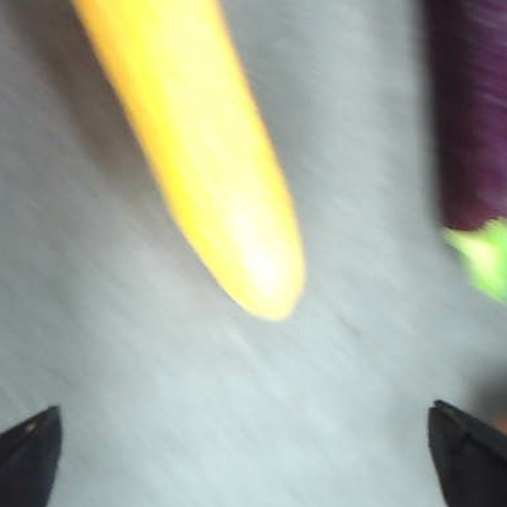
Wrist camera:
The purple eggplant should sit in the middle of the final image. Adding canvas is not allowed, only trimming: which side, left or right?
left
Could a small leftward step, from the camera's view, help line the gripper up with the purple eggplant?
no
